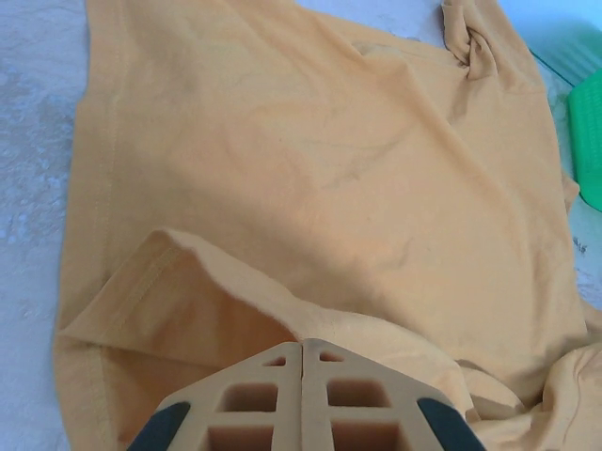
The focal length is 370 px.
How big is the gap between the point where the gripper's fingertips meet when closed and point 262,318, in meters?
0.118

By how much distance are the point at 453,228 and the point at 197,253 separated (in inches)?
10.22

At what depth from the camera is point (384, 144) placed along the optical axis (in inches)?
13.32

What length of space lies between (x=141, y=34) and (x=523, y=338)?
1.425ft

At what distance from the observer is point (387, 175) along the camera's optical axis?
0.330 metres

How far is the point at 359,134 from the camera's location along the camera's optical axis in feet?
1.069

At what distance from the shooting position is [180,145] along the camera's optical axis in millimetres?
244

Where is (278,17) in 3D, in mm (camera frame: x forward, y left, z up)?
(311, 16, 176)

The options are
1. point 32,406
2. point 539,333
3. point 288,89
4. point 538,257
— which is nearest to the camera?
point 32,406

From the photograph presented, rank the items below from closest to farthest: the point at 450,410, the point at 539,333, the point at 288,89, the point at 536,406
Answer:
the point at 450,410
the point at 288,89
the point at 536,406
the point at 539,333

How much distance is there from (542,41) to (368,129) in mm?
474

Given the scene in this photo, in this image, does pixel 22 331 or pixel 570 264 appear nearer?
pixel 22 331

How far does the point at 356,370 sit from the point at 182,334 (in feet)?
0.524

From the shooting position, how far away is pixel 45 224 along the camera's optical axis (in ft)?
0.647

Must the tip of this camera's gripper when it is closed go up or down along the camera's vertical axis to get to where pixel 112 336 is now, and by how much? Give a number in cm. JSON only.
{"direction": "down", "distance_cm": 2.7}

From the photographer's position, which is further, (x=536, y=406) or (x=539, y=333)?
(x=539, y=333)

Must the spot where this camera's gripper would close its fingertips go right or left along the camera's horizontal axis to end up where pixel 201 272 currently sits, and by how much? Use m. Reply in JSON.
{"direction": "left", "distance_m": 0.056}

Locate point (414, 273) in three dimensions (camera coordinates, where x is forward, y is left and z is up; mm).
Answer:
(317, -101, -44)

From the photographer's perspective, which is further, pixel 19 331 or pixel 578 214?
pixel 578 214

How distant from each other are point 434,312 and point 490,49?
0.332 m

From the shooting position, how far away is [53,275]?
194 millimetres

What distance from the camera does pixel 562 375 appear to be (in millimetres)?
349

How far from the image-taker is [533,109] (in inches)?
18.27

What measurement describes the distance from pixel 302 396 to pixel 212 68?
0.258 meters

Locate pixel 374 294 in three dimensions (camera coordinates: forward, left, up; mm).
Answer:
(290, -61, -57)

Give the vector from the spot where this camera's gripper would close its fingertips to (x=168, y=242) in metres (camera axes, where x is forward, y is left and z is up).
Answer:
(0.116, 0.074, 0.023)

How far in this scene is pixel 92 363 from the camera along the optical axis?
191 mm
